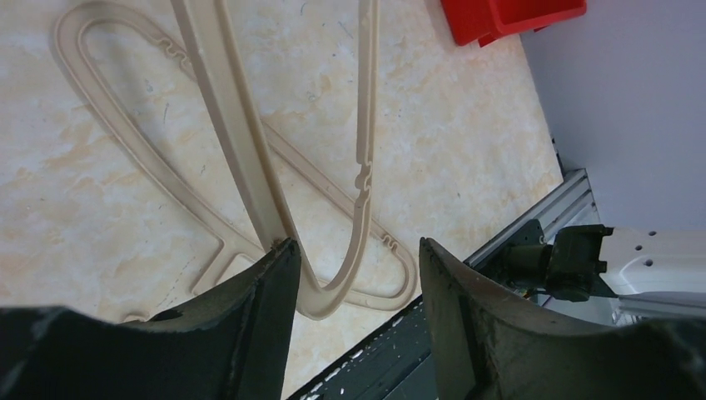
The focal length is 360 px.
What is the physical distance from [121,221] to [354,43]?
0.308m

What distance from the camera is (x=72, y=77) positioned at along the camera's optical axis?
0.897 feet

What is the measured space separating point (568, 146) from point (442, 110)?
376 mm

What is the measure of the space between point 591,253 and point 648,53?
0.389 m

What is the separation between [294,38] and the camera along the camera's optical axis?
0.383 meters

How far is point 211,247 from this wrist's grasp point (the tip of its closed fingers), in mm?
215

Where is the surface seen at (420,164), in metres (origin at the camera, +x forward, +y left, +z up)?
(0.469, -0.080, 0.046)

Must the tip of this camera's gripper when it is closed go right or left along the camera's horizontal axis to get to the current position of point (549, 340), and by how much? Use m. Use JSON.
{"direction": "right", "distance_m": 0.025}

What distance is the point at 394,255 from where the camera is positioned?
1.414 feet

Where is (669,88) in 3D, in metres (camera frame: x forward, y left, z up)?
(0.572, -0.500, 0.179)

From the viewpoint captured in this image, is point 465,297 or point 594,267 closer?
point 465,297

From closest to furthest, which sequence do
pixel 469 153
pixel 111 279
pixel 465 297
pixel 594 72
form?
1. pixel 465 297
2. pixel 111 279
3. pixel 469 153
4. pixel 594 72

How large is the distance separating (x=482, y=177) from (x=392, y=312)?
0.248 m

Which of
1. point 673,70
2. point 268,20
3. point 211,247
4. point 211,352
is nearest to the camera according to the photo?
point 211,352

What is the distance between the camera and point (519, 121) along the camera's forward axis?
1.985 ft

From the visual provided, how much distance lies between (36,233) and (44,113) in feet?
0.289

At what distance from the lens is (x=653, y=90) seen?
58.7 centimetres

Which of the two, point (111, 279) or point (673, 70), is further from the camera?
point (673, 70)

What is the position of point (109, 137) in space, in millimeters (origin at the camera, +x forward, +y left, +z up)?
(284, 199, 50)

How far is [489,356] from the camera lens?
0.068 meters

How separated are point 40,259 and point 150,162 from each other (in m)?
0.101

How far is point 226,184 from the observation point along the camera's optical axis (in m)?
0.331

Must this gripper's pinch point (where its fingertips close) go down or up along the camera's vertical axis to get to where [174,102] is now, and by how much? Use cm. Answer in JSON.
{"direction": "up", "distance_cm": 10.4}

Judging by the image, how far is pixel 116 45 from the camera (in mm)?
291

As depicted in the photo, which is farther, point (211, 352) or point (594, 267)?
point (594, 267)

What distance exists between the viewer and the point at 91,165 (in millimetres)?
275

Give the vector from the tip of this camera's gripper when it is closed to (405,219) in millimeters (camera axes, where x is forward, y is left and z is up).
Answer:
(297, -57, -5)
